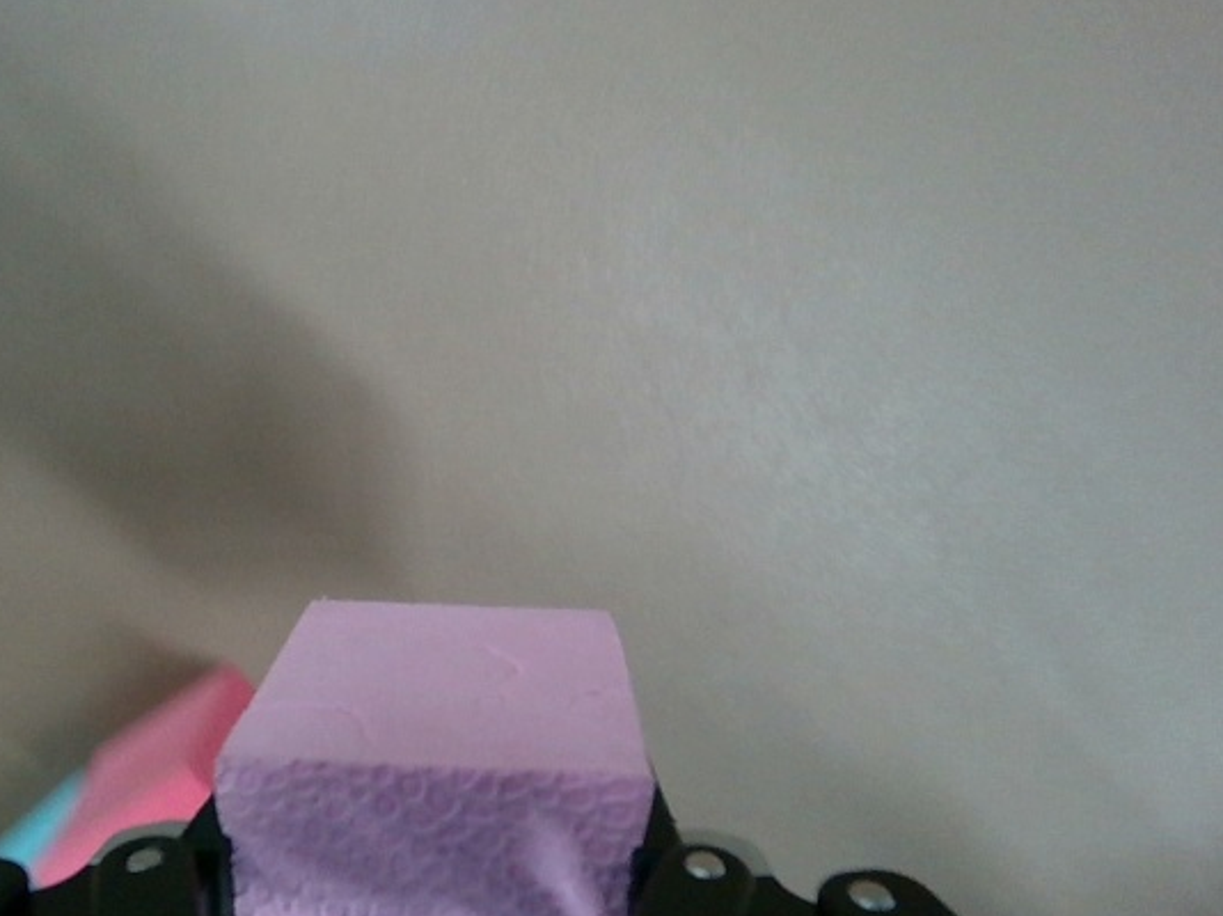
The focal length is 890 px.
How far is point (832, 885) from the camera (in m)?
0.109
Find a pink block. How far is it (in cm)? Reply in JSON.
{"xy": [147, 777], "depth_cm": 25.6}
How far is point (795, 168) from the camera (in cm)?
27.2
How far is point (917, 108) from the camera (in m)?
0.270
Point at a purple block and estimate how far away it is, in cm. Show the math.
Location: (434, 770)
Endpoints: (221, 807), (649, 807)
Span in the image = 649 - 221 = 428 px
Actual span ~ 5.8 cm
Depth = focal length * actual span / span in the image = 890 * 5.8 / 428 = 12.1 cm
